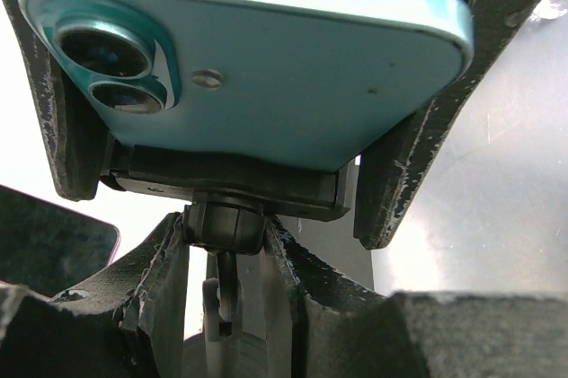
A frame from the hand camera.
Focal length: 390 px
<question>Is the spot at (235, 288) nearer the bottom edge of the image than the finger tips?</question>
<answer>Yes.</answer>
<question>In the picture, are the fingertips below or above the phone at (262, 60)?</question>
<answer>Below.</answer>
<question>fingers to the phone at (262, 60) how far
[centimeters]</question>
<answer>About 8.7 centimeters.</answer>
